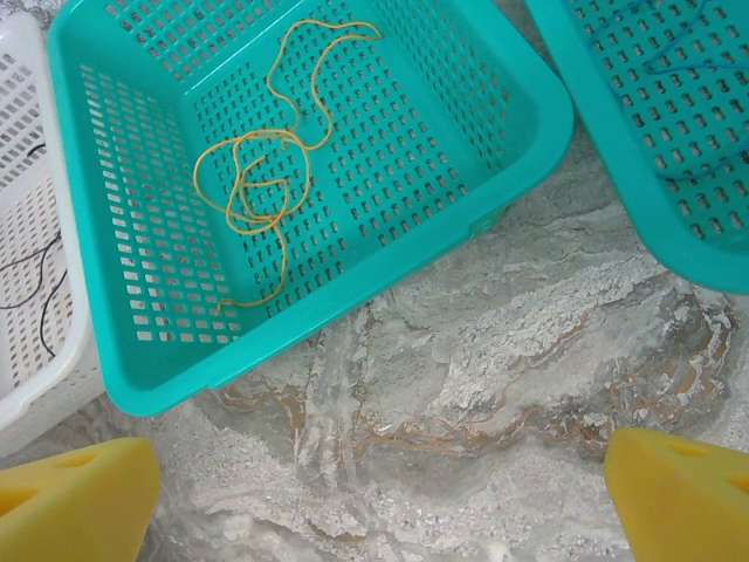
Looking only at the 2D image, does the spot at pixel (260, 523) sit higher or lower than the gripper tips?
Lower.
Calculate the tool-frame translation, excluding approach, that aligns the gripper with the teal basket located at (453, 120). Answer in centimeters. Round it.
Right 5 cm / up 4 cm.
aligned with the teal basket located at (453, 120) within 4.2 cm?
No.
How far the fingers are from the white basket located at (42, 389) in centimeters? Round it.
~25 cm.
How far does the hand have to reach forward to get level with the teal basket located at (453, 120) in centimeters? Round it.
~25 cm.
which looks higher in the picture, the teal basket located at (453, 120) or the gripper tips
The teal basket located at (453, 120).
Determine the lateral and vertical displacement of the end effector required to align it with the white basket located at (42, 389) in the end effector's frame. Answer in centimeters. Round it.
Left 19 cm / down 9 cm.
